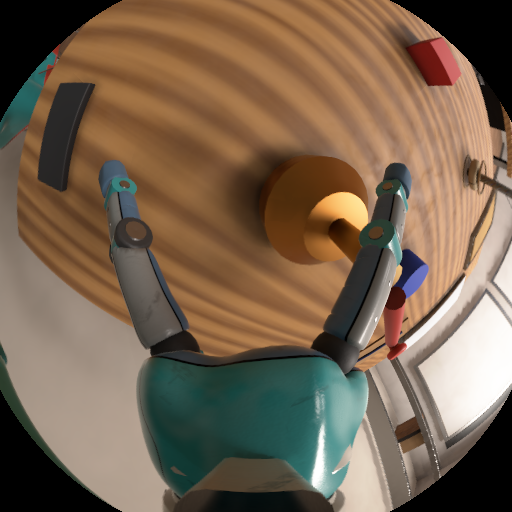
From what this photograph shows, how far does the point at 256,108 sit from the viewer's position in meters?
0.114

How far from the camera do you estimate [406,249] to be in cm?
22.9

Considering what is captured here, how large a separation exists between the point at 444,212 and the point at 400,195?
14.35 inches

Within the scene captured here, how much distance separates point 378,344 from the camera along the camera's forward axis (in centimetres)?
47.4

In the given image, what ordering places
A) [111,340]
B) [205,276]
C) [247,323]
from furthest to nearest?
[111,340] > [247,323] > [205,276]

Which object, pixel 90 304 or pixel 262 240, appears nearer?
pixel 262 240

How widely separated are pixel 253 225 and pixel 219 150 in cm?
8.2

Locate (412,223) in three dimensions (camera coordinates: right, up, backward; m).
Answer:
(0.259, 0.054, -0.202)

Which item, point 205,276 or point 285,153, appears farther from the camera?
point 205,276

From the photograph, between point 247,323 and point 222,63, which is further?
point 247,323

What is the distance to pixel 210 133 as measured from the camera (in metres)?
0.123

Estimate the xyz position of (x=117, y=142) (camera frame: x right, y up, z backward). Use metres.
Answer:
(-0.136, 0.111, -0.106)

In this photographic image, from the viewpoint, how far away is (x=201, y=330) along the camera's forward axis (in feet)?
0.886

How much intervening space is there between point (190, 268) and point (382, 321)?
0.496 m

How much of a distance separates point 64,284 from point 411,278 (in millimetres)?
825

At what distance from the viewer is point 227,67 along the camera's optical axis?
0.086m

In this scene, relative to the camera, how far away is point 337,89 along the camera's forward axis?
102 millimetres

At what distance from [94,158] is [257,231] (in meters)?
0.204

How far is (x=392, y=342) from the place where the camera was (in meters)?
0.114

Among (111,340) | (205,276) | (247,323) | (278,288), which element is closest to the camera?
(205,276)

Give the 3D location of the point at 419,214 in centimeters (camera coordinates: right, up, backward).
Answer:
(27.4, 7.0, -19.4)

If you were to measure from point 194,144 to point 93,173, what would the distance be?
0.122m

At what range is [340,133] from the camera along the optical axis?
130mm
